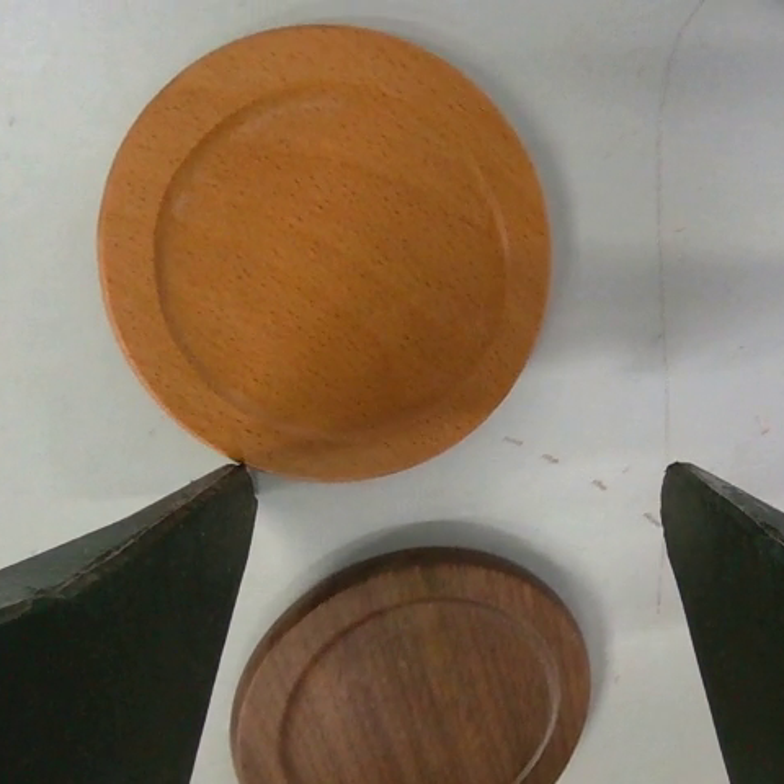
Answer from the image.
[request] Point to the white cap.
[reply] can't see any white cap
[request] Where in the image can you see the tan coaster?
[reply] (x=322, y=245)
[request] Locate a dark brown coaster with one point.
[reply] (x=414, y=670)
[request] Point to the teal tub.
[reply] teal tub not visible
